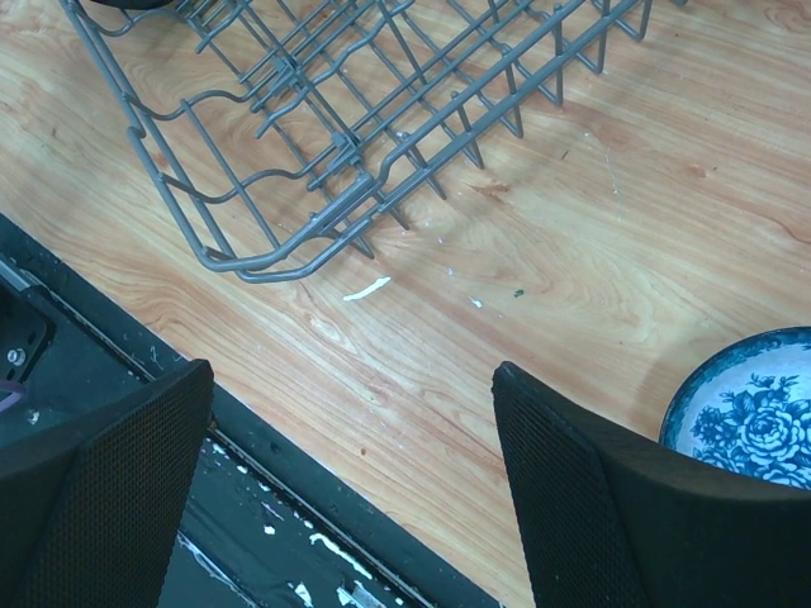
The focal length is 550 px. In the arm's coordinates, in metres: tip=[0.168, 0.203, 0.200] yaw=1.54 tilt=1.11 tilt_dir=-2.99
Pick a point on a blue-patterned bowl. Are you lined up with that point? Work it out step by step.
Blue-patterned bowl: at (790, 412)
Where the gripper would land, going straight down: (471, 398)
Gap right in the picture ≈ 0.154 m
Gap up in the picture ≈ -0.009 m
Picture right, in the arm's axes = (cos(yaw), sin(yaw)) = (cos(1.54), sin(1.54)) = (0.031, 1.000)
Picture up, in the arm's axes = (-sin(yaw), cos(yaw)) = (-1.000, 0.031)
Move = gap right × picture right + gap up × picture up = 0.154 × (0.031, 1.000) + (-0.009) × (-1.000, 0.031) = (0.014, 0.154) m
Target = tip + move = (0.168, 0.203) + (0.014, 0.154) = (0.182, 0.357) m
Distance to move = √(0.014² + 0.154²) = 0.155 m
Lined up (within 0.02 m)? 0.155 ≥ 0.02, so no
